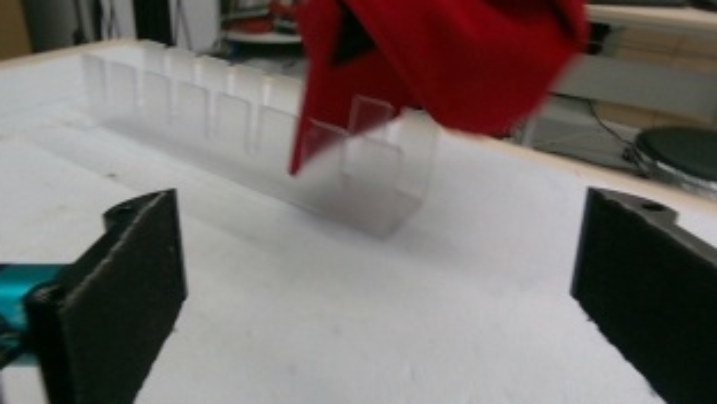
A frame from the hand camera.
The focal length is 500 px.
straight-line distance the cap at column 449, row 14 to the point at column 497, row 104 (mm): 50
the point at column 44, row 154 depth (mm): 383
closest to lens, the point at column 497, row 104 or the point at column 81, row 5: point at column 497, row 104
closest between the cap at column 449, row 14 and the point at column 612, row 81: cap at column 449, row 14
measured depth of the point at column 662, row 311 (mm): 82
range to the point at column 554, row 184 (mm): 417
